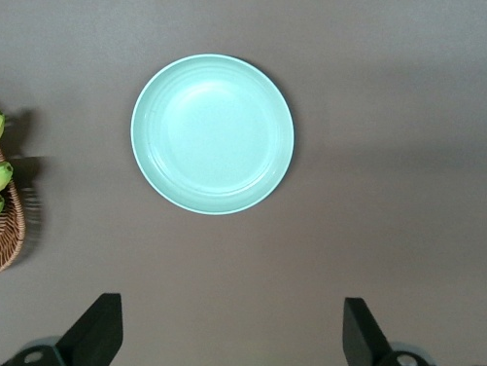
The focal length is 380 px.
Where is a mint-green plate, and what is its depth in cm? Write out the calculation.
Location: (213, 136)
Endpoints: (131, 134), (293, 134)
Apparent span = 293 - 131 = 162 px
True span ≈ 19.8 cm
Depth = focal length * true span / apparent span = 380 * 19.8 / 162 = 46.4 cm
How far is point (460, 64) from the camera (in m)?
0.450
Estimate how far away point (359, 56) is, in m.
0.450
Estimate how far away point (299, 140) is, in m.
0.483
